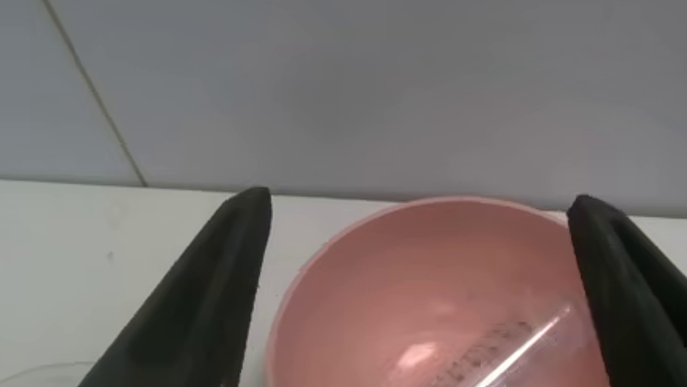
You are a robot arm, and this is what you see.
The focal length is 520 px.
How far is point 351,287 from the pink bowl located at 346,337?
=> 2.2 centimeters
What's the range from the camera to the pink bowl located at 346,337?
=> 22.5 centimeters
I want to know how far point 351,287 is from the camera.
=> 22.6 centimeters
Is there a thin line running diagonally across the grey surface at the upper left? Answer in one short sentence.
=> Yes, a thin yellowish-brown line slants down across it.
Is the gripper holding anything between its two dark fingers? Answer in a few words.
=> Nothing appears to be held.
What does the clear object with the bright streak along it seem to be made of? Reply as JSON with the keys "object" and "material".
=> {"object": "clear object with a bright streak", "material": "clear glass or plastic"}
